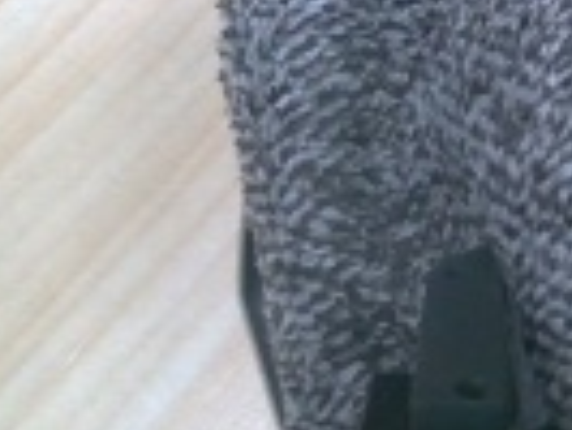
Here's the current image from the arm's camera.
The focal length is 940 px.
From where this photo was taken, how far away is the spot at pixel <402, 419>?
7.7 cm
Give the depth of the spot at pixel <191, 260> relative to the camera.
16.7 cm
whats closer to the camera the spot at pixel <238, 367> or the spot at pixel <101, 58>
The spot at pixel <238, 367>
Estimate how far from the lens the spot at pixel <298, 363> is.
9.5 cm
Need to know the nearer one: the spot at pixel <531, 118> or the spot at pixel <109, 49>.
The spot at pixel <531, 118>
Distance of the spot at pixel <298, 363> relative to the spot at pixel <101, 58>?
10.4 cm
